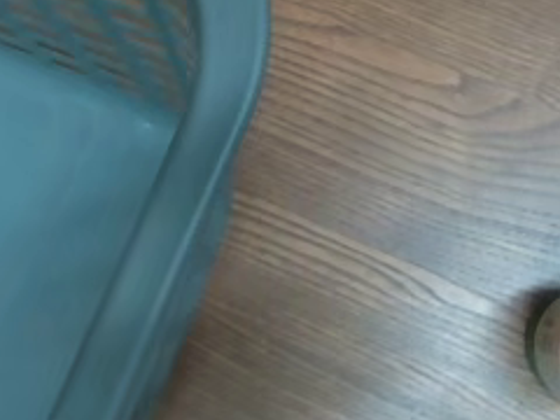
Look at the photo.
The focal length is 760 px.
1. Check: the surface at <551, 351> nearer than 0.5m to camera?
yes
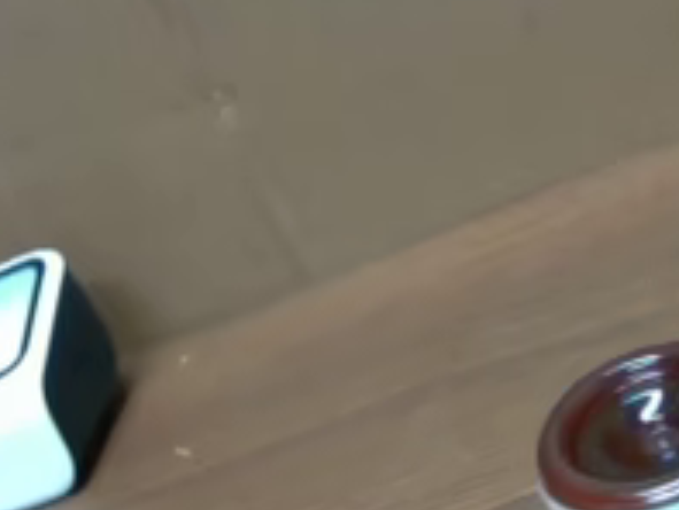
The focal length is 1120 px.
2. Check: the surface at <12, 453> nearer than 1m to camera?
yes
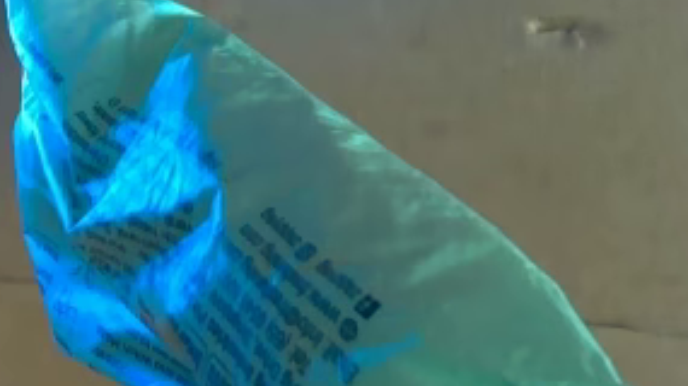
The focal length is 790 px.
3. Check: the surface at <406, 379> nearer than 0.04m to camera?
no
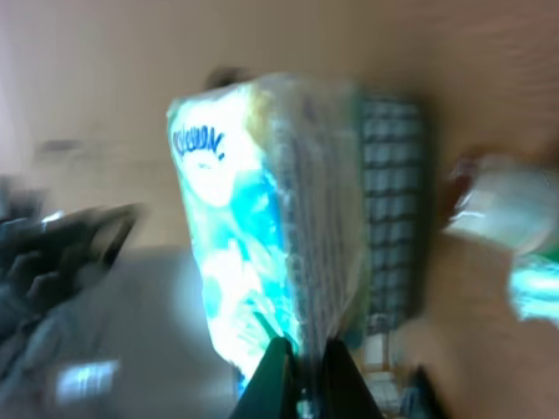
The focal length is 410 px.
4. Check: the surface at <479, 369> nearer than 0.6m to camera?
yes
